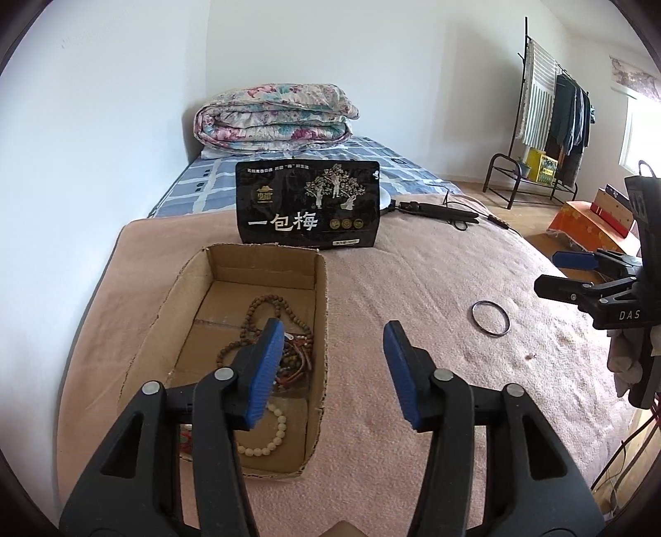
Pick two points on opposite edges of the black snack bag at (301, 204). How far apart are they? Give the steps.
Physical size ≈ 23.6 cm
Edges: (235, 203), (380, 206)
Size in the image = √((380 − 235)² + (206 − 203)²) = 145 px
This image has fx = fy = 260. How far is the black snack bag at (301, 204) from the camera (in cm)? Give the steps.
Distance = focal length × physical size ÷ size in the image = 260 × 23.6 ÷ 145 = 42.3 cm
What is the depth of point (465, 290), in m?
0.37
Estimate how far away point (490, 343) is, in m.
0.29
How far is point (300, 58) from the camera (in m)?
1.16
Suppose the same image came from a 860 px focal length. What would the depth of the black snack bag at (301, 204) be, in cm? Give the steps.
Distance = focal length × physical size ÷ size in the image = 860 × 23.6 ÷ 145 = 140.0 cm
